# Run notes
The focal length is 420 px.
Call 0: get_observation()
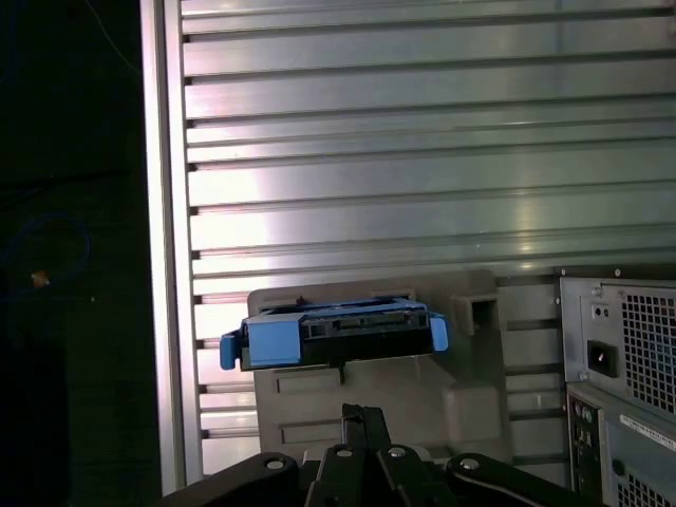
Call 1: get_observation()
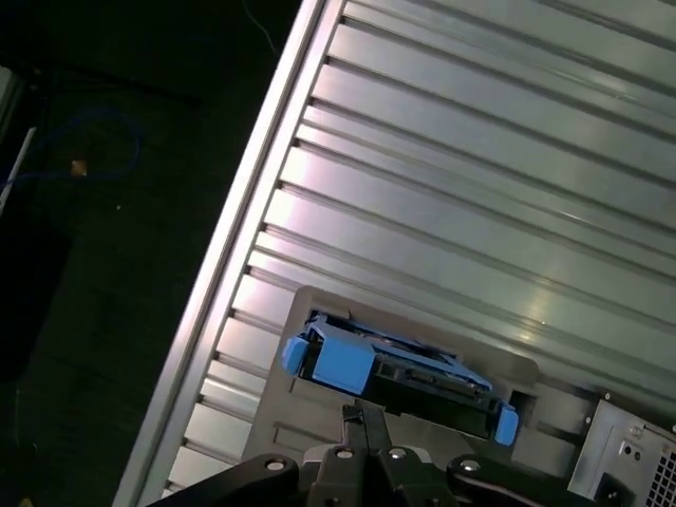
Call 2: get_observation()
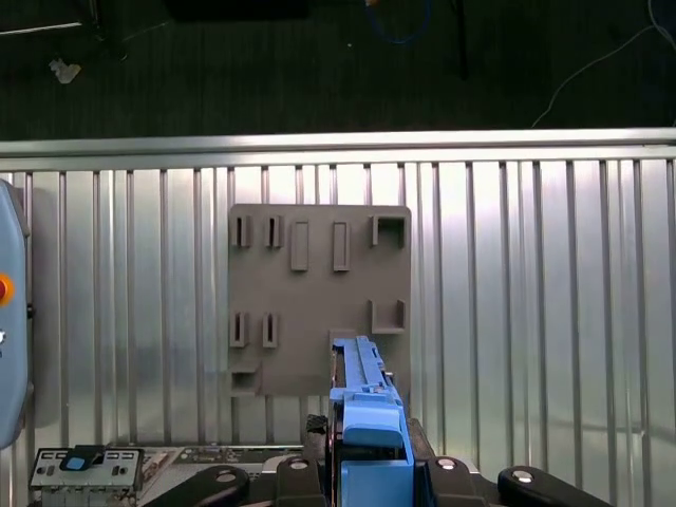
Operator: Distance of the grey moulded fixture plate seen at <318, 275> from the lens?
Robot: approx. 18.6 inches
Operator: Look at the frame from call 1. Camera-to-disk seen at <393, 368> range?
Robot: approx. 8.2 inches
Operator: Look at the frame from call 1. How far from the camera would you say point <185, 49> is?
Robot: approx. 46.9 inches
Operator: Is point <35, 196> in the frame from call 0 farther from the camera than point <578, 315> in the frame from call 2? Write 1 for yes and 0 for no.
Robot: 1
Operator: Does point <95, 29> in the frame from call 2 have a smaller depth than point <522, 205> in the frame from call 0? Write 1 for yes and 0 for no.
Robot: 0
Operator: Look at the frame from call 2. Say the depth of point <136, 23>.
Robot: approx. 51.3 inches
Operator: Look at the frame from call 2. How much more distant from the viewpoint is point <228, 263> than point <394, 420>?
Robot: approx. 14.0 inches
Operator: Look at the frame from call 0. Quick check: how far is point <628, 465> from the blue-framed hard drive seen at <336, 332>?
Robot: approx. 9.3 inches
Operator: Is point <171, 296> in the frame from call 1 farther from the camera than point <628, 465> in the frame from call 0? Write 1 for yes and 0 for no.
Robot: 1
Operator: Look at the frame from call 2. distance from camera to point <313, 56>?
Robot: approx. 51.5 inches
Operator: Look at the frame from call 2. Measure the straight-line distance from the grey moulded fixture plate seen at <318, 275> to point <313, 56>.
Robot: approx. 41.8 inches
